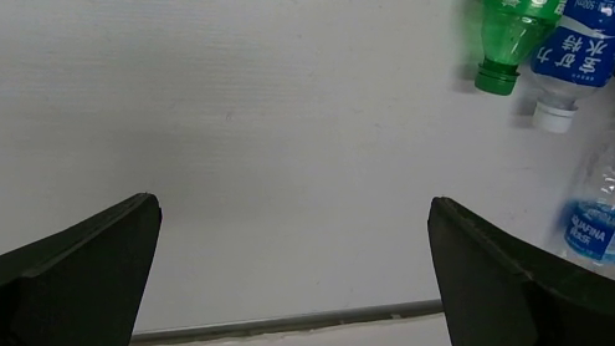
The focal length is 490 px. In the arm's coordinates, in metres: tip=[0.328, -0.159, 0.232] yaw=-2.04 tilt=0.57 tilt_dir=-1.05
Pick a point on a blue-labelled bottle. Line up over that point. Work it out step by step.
Blue-labelled bottle: pixel (575, 60)
Spot straight below the gripper: (198, 54)
Offset right in the image ≈ 0.278 m
Offset up in the image ≈ -0.011 m
Image right, in the arm's axes = (cos(yaw), sin(yaw)) = (cos(-2.04), sin(-2.04)) = (-0.452, -0.892)
Image up, in the arm's axes = (-sin(yaw), cos(yaw)) = (0.892, -0.452)
Move = offset right × image right + offset up × image up = 0.278 × (-0.452, -0.892) + (-0.011) × (0.892, -0.452) = (-0.135, -0.243) m
Target = tip + move = (0.328, -0.159) + (-0.135, -0.243) = (0.193, -0.402) m
Distance to move = √((-0.135)² + (-0.243)²) = 0.278 m
Lined up before moving (within 0.02 m)? 0.278 ≥ 0.02, so no
